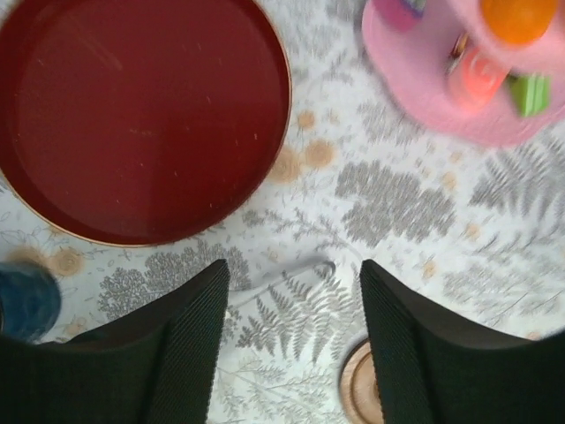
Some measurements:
The gripper tips — how far from the orange pastry seen at (516, 18)? Use metres. Format: JSON
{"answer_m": 0.280}

Figure out the distance from the fingertips to the red tray seen at (137, 87). Use metres. Format: JSON
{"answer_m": 0.332}

